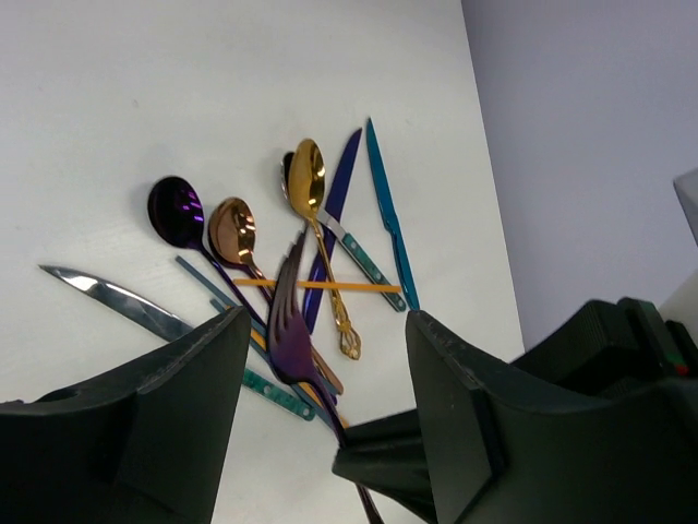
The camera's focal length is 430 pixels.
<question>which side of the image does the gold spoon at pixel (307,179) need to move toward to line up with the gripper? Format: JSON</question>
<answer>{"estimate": "right"}</answer>
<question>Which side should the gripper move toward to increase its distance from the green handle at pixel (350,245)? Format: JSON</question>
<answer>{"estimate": "left"}</answer>
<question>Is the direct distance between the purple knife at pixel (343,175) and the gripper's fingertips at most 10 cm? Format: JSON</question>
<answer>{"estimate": false}</answer>
